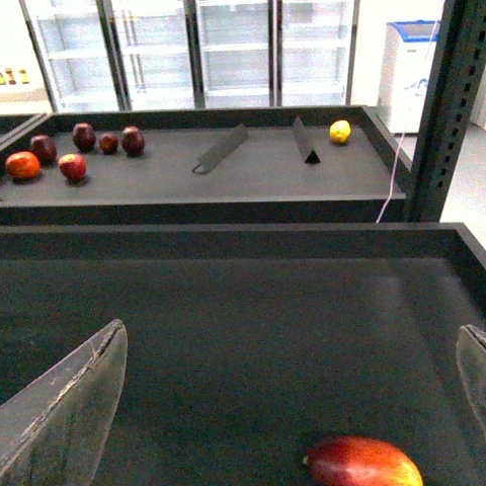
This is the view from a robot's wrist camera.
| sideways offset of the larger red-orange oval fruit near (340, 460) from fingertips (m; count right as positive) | 0.08 |
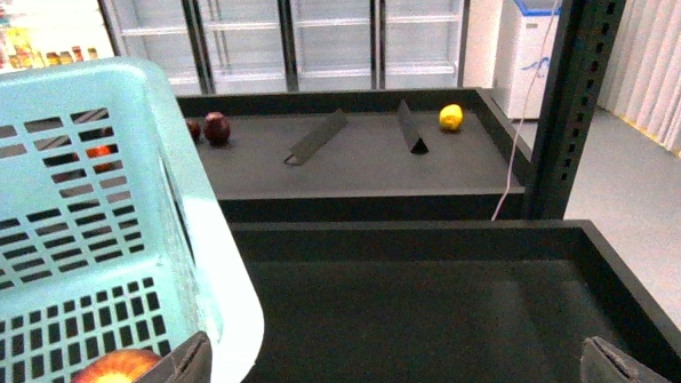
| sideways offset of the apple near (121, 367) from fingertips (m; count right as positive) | -0.16 |
